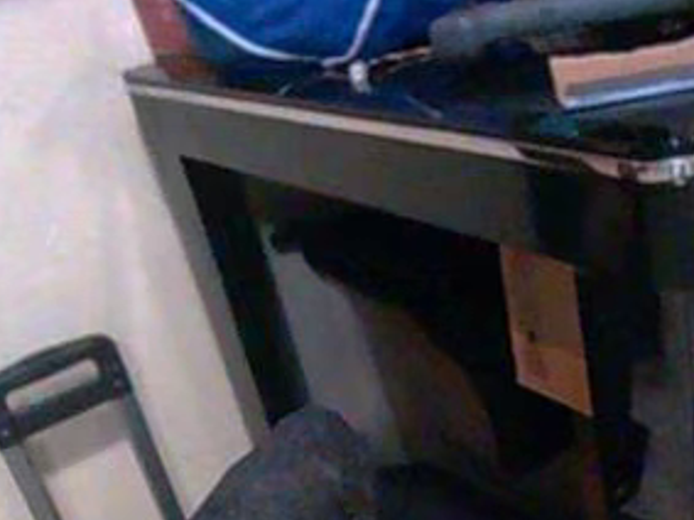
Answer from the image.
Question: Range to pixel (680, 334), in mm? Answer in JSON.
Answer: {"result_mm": 473}

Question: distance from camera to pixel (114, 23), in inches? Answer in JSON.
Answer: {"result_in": 40.5}

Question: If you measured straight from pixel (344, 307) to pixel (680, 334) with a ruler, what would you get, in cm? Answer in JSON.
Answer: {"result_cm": 63.0}

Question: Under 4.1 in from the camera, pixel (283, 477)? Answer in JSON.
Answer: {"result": true}

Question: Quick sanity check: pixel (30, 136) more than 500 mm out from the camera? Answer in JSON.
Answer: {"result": true}

